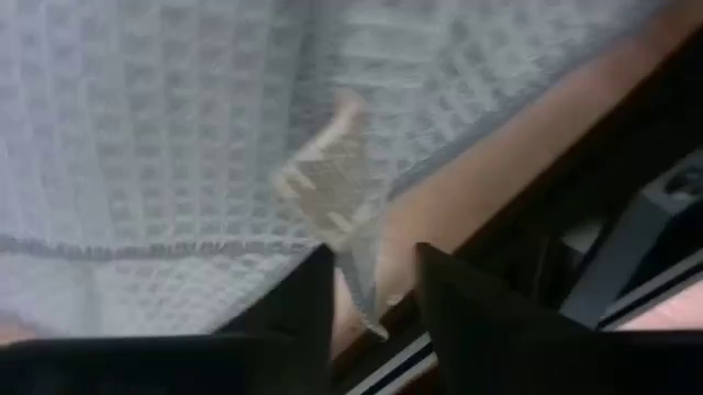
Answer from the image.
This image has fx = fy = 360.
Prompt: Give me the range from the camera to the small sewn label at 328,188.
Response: It's 4.3 inches away.

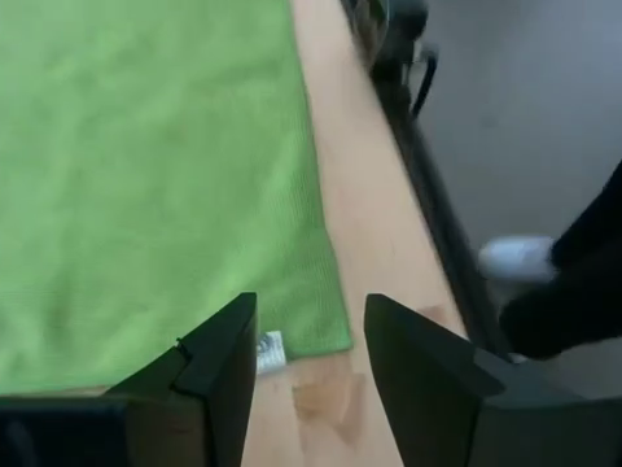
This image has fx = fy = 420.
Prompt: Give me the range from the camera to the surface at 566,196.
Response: It's 51.0 inches away.

